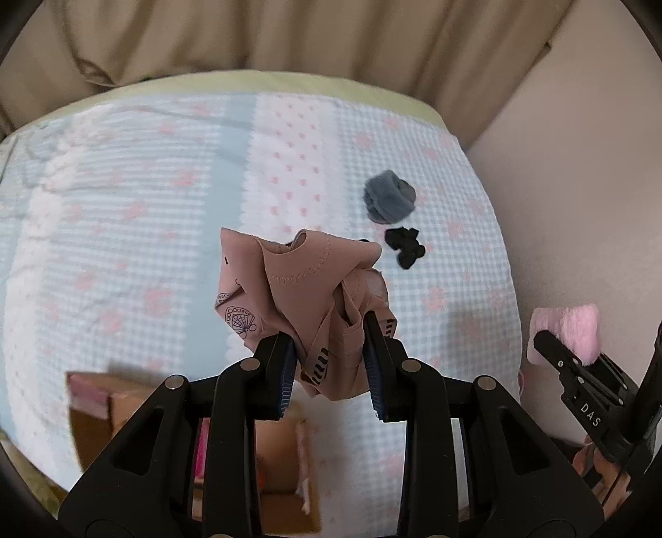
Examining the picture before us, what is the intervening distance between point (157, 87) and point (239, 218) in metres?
0.470

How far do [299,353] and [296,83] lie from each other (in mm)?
593

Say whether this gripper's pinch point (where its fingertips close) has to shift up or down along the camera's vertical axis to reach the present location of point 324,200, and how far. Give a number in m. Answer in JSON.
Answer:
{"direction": "up", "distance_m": 0.116}

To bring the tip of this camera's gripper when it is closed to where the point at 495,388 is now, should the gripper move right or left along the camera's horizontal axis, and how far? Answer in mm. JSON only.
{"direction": "right", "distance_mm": 49}

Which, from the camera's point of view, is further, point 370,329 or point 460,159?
point 460,159

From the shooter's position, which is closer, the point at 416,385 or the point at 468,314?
the point at 416,385

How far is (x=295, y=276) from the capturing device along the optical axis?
0.095 meters

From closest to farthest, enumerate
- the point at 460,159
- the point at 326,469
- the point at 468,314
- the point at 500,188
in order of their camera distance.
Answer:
the point at 326,469
the point at 468,314
the point at 460,159
the point at 500,188

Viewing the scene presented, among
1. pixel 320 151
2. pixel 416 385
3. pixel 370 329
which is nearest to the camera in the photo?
pixel 416 385

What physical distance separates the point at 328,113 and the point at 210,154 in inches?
9.76

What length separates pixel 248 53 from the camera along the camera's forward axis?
498 mm

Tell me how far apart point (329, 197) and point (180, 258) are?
0.777ft

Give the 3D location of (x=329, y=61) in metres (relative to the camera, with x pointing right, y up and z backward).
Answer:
(-0.004, 0.520, -0.546)

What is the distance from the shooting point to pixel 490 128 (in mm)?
602

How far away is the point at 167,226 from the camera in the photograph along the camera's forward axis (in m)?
0.311

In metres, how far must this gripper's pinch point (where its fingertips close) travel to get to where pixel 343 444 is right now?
0.245

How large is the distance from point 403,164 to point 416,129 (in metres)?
0.137

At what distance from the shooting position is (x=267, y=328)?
0.316 ft

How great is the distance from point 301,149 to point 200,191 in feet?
0.606

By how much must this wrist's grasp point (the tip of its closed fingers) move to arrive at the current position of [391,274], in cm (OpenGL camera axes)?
(8.7, 0.6, -23.2)

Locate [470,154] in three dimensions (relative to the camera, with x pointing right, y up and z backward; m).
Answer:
(0.460, 0.331, -0.708)

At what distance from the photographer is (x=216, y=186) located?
352 mm

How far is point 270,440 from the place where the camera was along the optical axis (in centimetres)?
24.1

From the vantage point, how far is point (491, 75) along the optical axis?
474 mm

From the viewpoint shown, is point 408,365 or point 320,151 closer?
point 408,365

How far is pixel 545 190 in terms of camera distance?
0.446 meters

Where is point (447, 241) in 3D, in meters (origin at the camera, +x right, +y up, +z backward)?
(0.201, 0.022, -0.409)
